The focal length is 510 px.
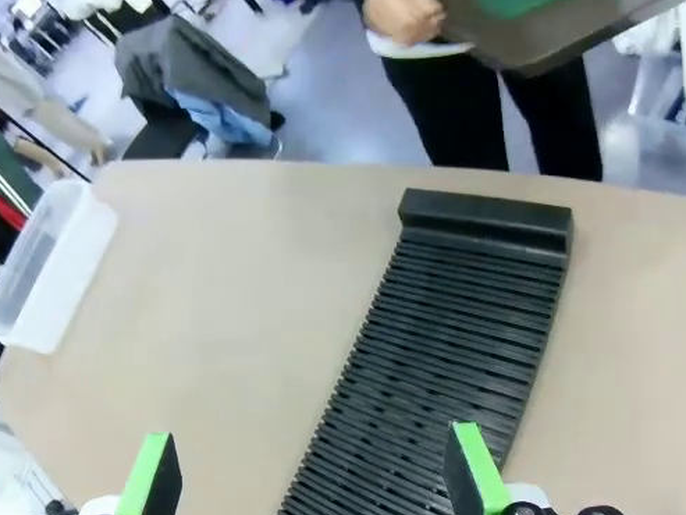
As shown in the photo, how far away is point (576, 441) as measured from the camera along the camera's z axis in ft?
1.19

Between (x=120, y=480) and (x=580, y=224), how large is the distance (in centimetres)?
63.4

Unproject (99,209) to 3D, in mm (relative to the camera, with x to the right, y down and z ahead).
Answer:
(-434, -92, 831)

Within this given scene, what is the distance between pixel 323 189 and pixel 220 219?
0.18 m

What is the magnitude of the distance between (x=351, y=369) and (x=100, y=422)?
417 millimetres

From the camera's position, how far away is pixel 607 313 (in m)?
0.40

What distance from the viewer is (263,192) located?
723 millimetres

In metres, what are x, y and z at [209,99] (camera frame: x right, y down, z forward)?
(-0.538, -0.656, 1.957)

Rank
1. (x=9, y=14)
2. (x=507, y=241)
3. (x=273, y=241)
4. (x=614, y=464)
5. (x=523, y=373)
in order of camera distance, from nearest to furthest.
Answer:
(x=614, y=464) → (x=523, y=373) → (x=507, y=241) → (x=273, y=241) → (x=9, y=14)

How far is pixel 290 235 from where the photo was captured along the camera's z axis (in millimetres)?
648

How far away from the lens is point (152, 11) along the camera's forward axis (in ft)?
7.01

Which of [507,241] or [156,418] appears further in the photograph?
[156,418]

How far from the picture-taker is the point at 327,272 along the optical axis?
58.7cm

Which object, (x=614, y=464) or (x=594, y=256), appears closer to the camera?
(x=614, y=464)

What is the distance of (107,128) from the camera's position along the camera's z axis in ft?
11.36

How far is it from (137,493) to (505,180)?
0.50 m

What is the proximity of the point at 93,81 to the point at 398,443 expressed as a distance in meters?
5.10

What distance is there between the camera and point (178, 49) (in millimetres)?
1926

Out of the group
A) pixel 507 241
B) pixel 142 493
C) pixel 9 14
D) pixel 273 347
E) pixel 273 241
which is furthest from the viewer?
pixel 9 14

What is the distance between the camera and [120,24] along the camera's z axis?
2168 millimetres

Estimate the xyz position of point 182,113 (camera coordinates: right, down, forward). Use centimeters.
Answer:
(-68.1, -63.3, 205.1)

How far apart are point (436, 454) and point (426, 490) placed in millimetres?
33

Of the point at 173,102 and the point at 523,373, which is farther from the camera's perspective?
the point at 173,102
